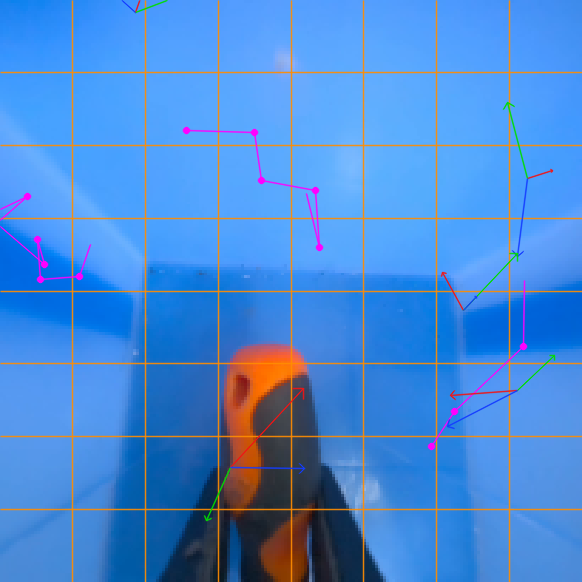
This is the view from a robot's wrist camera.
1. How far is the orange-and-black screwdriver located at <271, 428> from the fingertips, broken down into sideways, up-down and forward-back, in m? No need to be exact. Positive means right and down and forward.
0.00, -0.03, -0.01
